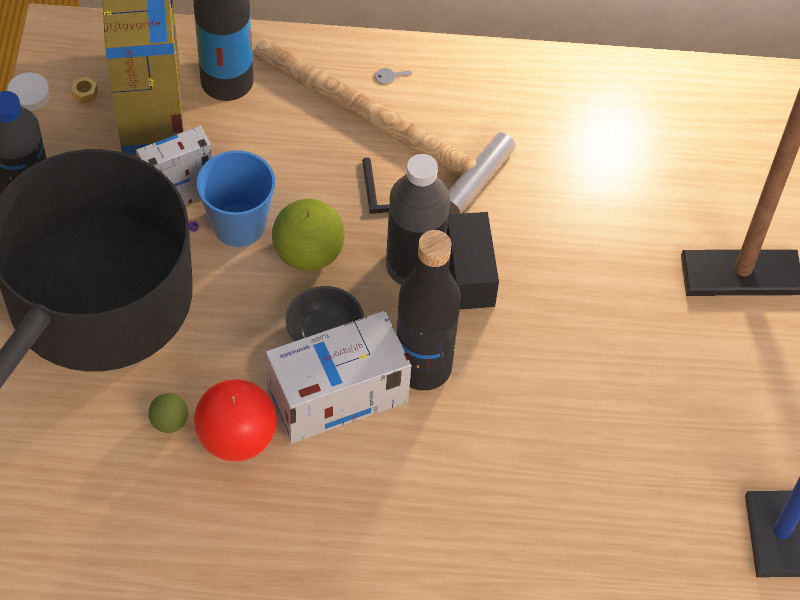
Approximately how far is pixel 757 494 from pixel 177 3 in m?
1.104

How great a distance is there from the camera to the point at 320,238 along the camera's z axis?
1892 mm

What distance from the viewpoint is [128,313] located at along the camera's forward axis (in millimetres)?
1790

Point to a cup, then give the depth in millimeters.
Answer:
[236, 196], 1974 millimeters

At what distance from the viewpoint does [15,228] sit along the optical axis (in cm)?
189.7

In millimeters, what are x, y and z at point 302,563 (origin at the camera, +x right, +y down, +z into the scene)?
(-94, 255, 1773)

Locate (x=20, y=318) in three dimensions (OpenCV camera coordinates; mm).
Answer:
(-379, 18, 1829)

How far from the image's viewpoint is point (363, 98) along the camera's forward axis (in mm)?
2034

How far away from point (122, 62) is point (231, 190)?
189mm

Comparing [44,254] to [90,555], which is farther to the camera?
[44,254]

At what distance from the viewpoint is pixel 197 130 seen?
1920 millimetres

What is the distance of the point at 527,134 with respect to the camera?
2.049 m

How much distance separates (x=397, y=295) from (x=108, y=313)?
1.055ft

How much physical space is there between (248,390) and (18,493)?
24.9cm

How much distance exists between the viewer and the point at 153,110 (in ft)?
6.363

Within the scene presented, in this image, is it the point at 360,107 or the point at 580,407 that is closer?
the point at 580,407

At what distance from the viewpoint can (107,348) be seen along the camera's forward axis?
6.018 ft
